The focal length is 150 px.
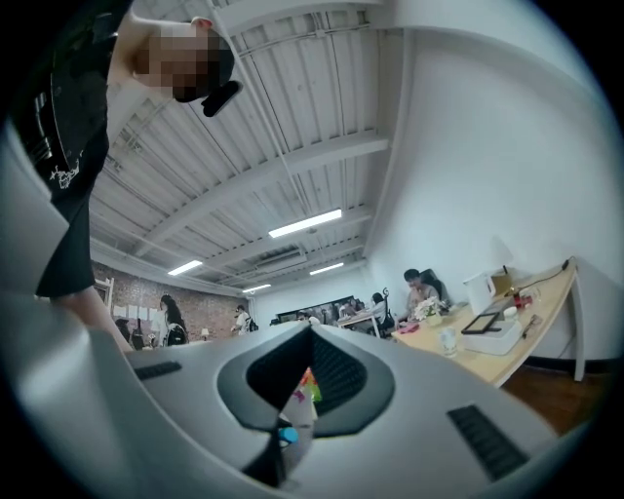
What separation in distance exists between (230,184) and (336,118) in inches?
65.01

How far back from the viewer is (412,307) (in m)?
1.678

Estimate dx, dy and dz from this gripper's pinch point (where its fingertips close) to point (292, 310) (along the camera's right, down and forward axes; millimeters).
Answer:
(-634, 2030, 4451)

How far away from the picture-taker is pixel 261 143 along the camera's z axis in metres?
1.577

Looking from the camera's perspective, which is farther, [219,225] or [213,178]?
[219,225]

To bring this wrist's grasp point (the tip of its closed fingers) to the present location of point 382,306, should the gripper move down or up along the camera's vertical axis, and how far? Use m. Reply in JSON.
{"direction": "down", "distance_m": 1.193}

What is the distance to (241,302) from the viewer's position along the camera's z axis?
5422mm

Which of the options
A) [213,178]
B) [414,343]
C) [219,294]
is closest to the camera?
[414,343]

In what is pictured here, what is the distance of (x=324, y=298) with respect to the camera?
14.927ft

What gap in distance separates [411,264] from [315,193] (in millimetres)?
2107

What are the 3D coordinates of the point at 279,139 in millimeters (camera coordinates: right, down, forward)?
(-408, -1352, 1600)

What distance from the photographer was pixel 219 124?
47.53 inches

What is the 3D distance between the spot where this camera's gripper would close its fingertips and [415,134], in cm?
204.6

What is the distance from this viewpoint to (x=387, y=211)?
8.513ft

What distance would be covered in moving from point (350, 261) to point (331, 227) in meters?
2.028

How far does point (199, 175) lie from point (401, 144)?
2774mm

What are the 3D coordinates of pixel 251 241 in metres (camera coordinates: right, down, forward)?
(-1.485, -0.135, 3.453)

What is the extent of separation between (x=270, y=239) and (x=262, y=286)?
2152 millimetres

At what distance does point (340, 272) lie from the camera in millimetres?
4771

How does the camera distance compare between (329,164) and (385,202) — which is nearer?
(329,164)

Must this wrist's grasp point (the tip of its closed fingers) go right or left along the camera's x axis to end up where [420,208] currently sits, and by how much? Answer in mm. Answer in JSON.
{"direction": "right", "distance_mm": 1427}

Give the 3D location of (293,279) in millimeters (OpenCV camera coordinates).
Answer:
(-592, 1090, 4830)

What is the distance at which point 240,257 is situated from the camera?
3.431 meters

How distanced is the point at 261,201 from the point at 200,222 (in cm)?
133.1

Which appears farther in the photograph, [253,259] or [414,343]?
[253,259]

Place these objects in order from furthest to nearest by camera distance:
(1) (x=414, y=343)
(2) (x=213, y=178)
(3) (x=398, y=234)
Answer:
1. (3) (x=398, y=234)
2. (2) (x=213, y=178)
3. (1) (x=414, y=343)

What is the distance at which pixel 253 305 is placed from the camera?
15.973ft
